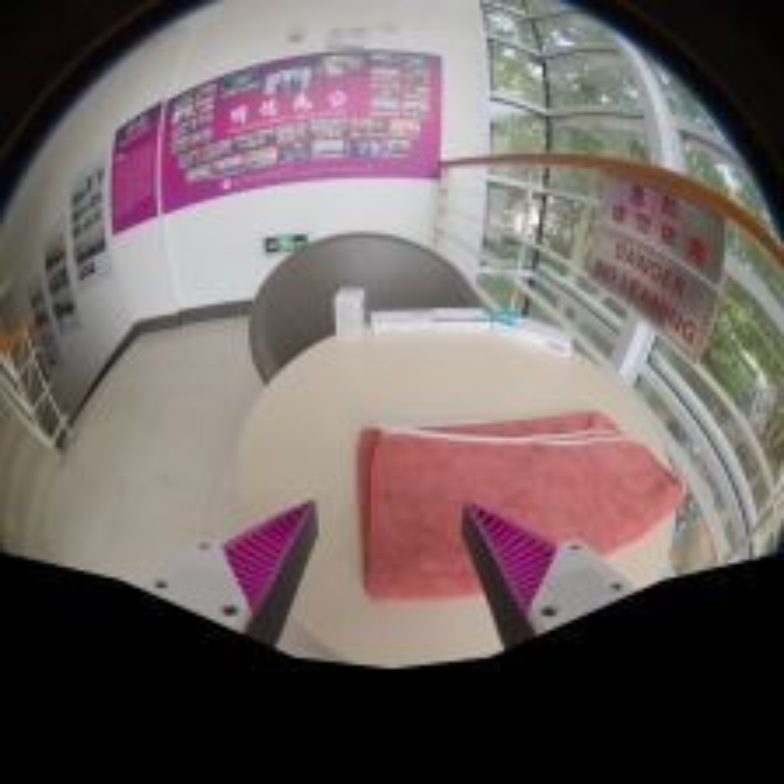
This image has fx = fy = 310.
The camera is 24.9 centimetres above the table.
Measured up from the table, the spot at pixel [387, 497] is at 1.5 centimetres.
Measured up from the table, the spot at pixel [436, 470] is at 1.6 centimetres.
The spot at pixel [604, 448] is 1.5 centimetres above the table.
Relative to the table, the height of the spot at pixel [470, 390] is 0.0 centimetres.
